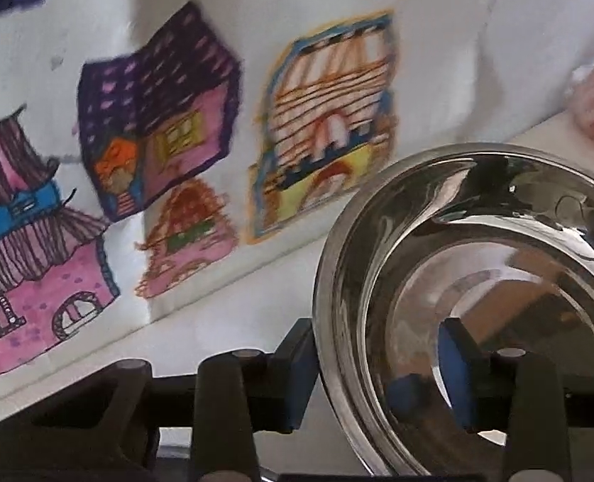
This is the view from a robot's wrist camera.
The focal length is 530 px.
1. How far are the point at <433, 161> and the point at <292, 400> from each other (cm)? Digits only.
11.9
2. the point at <433, 161> vs the point at <267, 368>, which is further away
point at <433, 161>
3. How far is the point at <284, 385> away from the point at <250, 305> (cm)? Digits only.
14.3
4. how far away is the point at <372, 157> from the camera in this shot
(in cm) Digits only.
25.6
5. Estimate the true distance between the point at <7, 381> and the point at <267, 368>. (in cm) Digits only.
15.0
6. Estimate how far from the lens the point at <292, 400> is. (in cm) Digits only.
10.6
7. Camera-wise, the point at <7, 381> or the point at <284, 385>, which is closer?
point at <284, 385>
8. What is the distance between the camera and the point at <250, 305> (cm)? Digits only.
24.6
